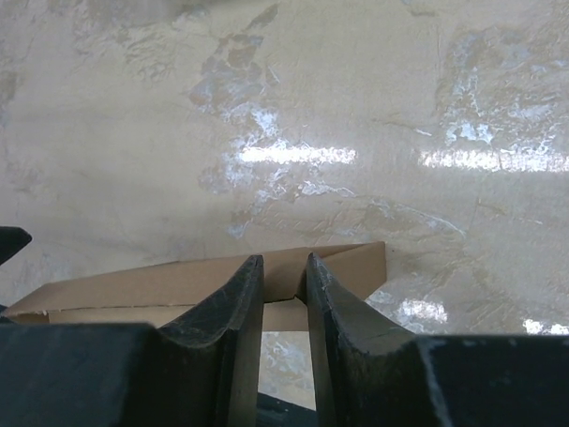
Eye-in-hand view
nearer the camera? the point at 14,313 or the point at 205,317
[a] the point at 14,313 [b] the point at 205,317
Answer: b
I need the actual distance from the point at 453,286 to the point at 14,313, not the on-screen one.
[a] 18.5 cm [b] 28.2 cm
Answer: b
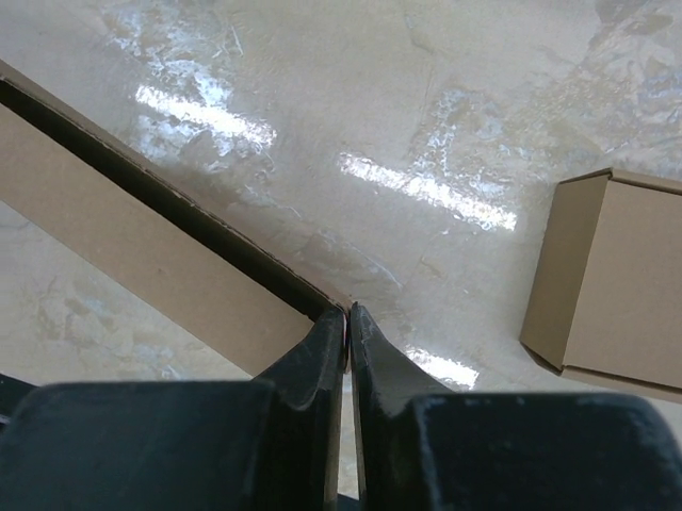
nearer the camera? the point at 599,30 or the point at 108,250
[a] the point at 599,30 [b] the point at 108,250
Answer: b
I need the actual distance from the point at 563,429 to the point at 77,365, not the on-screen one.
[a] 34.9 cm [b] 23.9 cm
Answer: a
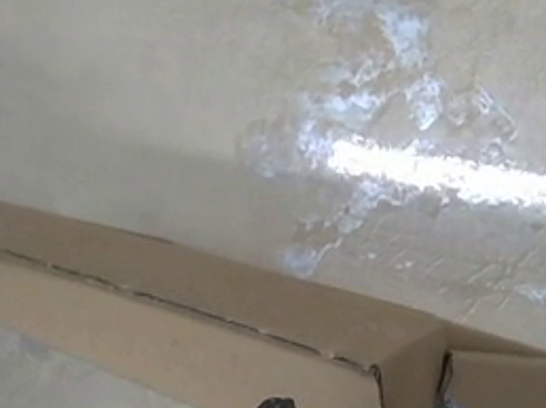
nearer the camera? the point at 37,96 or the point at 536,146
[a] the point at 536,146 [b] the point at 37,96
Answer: a
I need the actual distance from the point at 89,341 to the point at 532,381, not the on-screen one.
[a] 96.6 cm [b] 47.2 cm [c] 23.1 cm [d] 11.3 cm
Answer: d
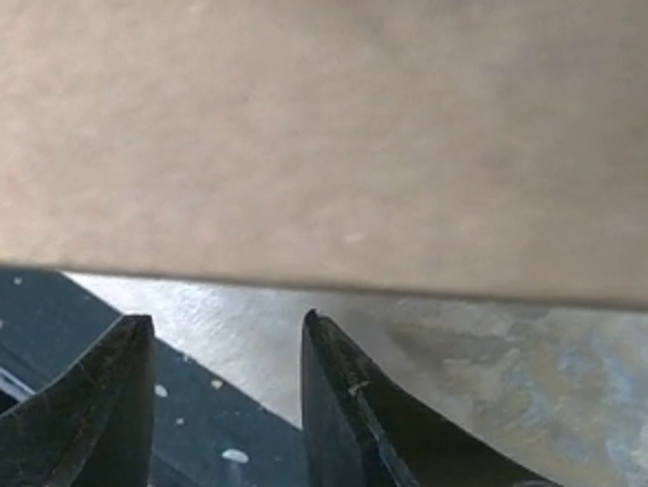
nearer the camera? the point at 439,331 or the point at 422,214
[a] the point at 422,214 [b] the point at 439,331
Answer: a
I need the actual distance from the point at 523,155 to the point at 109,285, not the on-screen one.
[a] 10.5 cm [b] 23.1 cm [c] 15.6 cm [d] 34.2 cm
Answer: c
